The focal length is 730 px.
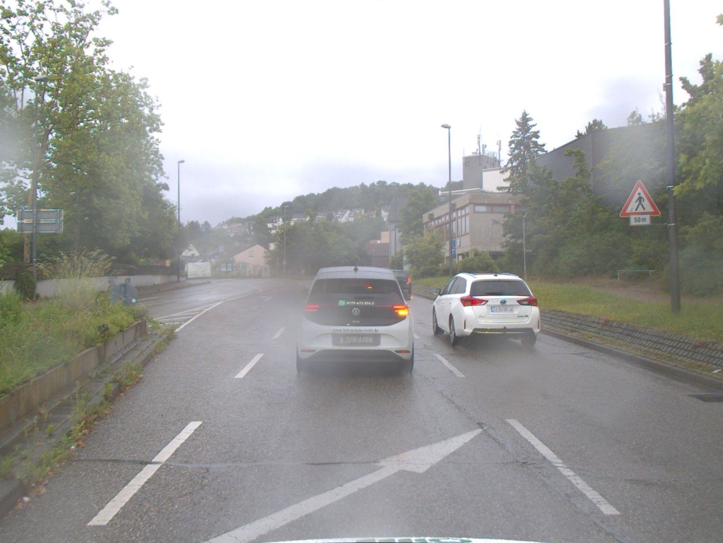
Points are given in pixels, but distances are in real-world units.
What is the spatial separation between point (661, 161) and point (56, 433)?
3915 cm

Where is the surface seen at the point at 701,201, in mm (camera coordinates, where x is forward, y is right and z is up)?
(34943, 16466, 3228)

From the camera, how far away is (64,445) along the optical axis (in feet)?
18.9

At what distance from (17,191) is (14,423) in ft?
148

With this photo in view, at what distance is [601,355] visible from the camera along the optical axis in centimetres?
1313

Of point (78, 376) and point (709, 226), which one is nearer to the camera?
point (78, 376)

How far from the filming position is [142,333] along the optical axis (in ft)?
47.7

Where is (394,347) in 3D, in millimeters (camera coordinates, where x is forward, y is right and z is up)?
(10078, 450, -1004)

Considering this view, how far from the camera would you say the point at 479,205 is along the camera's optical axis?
64066mm

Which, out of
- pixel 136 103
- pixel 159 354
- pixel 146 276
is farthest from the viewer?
pixel 146 276

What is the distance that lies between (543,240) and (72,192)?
3097cm

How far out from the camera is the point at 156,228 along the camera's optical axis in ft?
171

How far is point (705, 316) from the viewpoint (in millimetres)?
13744

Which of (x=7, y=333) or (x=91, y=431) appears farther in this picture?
(x=7, y=333)

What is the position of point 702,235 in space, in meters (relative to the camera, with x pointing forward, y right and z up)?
(33.26, 15.69, 1.60)

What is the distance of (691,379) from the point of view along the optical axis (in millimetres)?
10397

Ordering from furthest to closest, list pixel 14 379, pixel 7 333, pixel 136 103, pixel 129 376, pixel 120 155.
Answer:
pixel 136 103, pixel 120 155, pixel 129 376, pixel 7 333, pixel 14 379

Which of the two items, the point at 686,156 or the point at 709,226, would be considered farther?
the point at 709,226

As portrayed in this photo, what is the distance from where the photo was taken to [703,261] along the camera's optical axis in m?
32.3

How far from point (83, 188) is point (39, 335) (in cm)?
4095

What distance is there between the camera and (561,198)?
49.5 m

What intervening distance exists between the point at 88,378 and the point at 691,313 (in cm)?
1137

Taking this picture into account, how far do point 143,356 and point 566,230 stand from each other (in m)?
37.9
